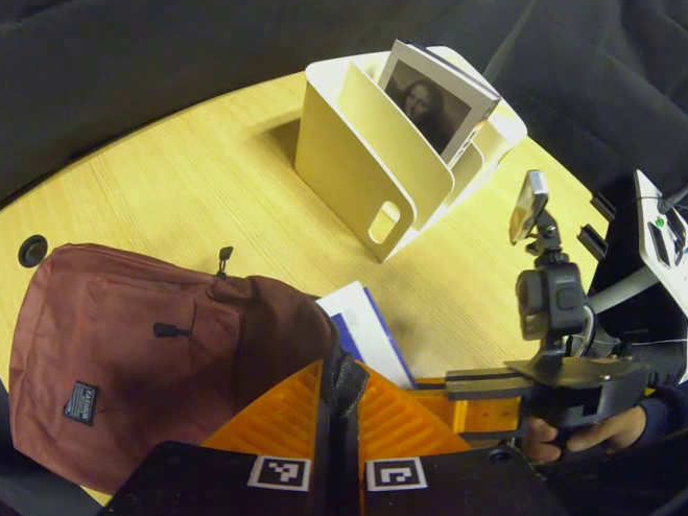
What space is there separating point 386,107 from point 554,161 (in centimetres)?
69.0

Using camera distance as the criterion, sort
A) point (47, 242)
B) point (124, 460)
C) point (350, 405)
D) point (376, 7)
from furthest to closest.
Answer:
point (376, 7) → point (47, 242) → point (124, 460) → point (350, 405)

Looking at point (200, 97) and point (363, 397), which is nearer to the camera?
point (363, 397)

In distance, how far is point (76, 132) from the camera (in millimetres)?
332

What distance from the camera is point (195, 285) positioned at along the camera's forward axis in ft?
0.961

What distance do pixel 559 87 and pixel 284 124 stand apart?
1005 mm

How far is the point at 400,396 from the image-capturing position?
11.2 cm

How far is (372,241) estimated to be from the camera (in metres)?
0.454

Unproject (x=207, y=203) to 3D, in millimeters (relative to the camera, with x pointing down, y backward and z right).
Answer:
(-86, -435, -192)

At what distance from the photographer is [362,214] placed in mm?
431

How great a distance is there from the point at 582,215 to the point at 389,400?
87.1 centimetres

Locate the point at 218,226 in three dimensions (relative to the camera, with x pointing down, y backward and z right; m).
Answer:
(-0.047, -0.425, -0.168)

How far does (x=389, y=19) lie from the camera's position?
51.0cm

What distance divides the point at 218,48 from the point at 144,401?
1.696 ft

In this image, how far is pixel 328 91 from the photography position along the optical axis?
412 millimetres

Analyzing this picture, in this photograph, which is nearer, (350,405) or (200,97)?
(350,405)

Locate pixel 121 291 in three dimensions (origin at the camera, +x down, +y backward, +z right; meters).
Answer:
(0.040, -0.264, -0.208)

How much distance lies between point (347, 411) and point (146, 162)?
0.508 m

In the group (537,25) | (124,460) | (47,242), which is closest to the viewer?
(124,460)

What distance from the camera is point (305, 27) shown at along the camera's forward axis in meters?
0.434

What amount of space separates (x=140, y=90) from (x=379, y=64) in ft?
1.179

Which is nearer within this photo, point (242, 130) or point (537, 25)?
point (242, 130)

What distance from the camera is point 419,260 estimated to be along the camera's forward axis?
0.490 meters
